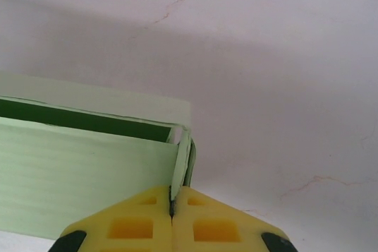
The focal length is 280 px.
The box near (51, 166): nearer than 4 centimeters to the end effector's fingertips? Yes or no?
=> no
